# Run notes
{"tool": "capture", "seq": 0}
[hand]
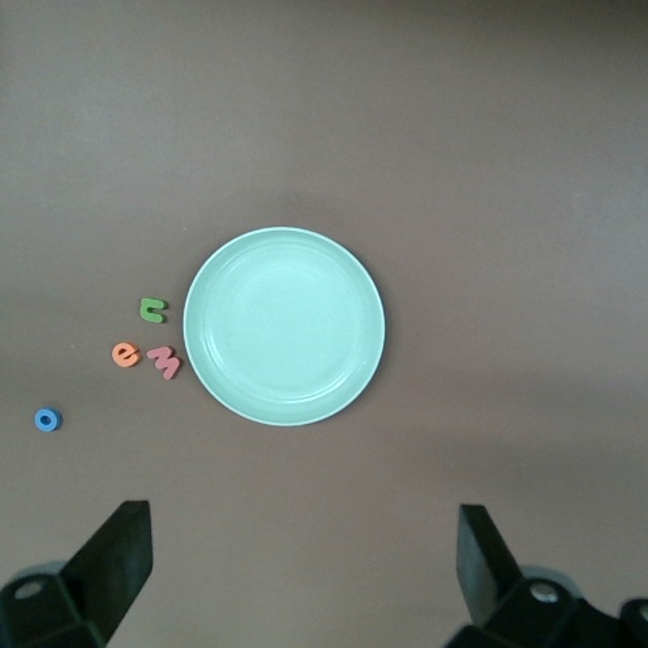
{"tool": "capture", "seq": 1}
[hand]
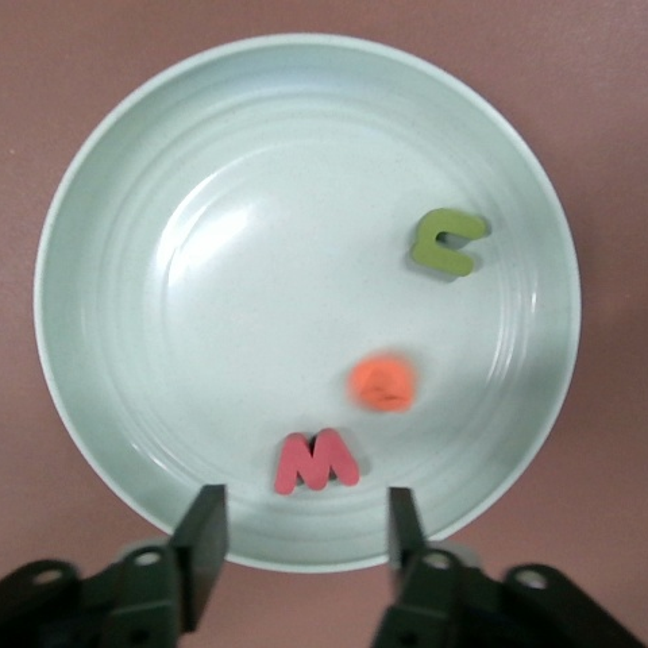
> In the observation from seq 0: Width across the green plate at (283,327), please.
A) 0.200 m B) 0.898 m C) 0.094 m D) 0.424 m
A
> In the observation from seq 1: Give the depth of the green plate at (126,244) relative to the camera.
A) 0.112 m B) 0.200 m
B
